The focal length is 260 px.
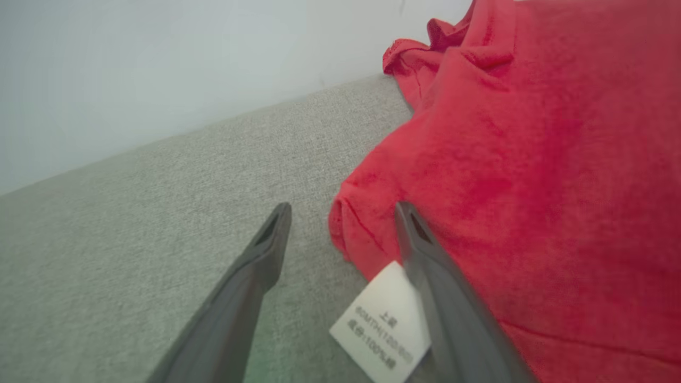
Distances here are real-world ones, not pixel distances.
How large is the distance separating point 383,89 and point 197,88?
23.7cm

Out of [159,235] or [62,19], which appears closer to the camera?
[159,235]

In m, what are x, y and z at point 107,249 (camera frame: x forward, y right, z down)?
(0.117, -0.109, 0.022)

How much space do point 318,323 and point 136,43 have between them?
0.379 m

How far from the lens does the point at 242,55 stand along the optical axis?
29.7cm

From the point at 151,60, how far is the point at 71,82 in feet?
0.368

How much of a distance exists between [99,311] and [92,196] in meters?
0.084

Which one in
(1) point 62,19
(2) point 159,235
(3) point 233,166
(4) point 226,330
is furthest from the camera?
(1) point 62,19

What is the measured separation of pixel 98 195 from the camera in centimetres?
14.5

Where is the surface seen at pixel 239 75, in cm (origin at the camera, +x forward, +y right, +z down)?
(30.0, -11.9, -15.0)

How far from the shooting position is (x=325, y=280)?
95 millimetres

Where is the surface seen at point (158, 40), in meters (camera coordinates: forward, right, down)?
(0.287, -0.211, -0.188)

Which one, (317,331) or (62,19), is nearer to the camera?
(317,331)

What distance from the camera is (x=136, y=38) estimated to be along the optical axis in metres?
0.284

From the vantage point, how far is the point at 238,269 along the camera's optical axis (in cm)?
7.5

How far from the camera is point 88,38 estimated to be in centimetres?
27.3

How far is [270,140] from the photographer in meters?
0.155

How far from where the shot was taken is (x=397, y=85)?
6.94 inches

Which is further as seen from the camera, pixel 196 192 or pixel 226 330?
pixel 196 192

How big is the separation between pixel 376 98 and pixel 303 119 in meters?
0.050

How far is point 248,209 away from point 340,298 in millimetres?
61

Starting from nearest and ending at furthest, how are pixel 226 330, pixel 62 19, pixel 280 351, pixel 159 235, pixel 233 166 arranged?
1. pixel 226 330
2. pixel 280 351
3. pixel 159 235
4. pixel 233 166
5. pixel 62 19

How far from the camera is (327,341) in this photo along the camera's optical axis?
8.2 centimetres
